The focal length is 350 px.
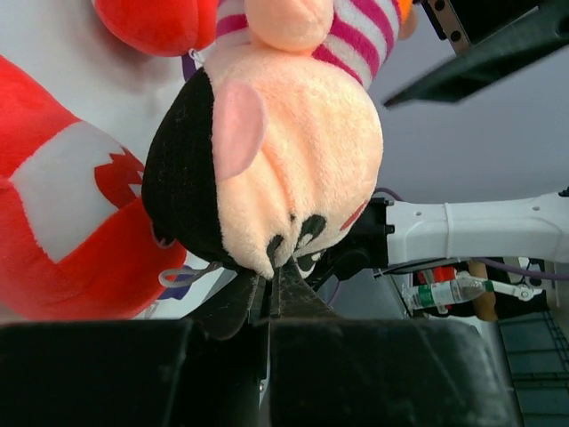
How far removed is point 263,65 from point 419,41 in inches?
22.75

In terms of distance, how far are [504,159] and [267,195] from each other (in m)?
0.66

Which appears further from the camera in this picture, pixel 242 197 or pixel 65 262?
pixel 65 262

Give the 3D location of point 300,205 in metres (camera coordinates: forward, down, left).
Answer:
(0.116, -0.004, -0.005)

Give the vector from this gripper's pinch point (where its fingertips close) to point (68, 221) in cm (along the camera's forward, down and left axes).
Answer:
(0.6, -1.5, 9.3)

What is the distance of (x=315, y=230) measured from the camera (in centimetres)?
12.7

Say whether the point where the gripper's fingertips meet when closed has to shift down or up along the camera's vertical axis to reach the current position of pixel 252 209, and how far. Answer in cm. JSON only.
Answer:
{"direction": "up", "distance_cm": 1.9}

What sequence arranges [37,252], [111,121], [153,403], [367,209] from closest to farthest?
[153,403], [37,252], [111,121], [367,209]

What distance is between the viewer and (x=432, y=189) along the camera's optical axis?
2.303 feet

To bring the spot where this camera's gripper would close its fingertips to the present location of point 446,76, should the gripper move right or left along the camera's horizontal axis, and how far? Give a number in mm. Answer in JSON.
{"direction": "right", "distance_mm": 77}

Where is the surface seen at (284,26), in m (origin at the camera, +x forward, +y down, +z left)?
(0.109, -0.061, 0.001)

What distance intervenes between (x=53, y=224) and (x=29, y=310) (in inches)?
1.90

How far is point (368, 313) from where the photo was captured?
719 millimetres

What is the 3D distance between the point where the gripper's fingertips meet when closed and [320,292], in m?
0.42

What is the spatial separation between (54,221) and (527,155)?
0.70 meters

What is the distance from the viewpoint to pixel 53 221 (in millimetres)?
154

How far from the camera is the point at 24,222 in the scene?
0.15 m

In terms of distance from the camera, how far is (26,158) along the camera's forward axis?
16.2cm

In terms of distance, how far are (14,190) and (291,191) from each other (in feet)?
0.44

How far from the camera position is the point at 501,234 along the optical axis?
0.37 metres

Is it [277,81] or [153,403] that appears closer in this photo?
[153,403]

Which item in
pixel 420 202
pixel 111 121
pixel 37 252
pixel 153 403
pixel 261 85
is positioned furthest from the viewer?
pixel 420 202

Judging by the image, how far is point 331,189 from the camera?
12.1 centimetres

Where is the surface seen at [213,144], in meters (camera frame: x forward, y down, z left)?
(0.107, -0.023, 0.022)

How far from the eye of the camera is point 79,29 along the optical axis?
301 mm

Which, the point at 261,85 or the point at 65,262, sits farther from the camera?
the point at 65,262

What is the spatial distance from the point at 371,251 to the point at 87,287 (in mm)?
316
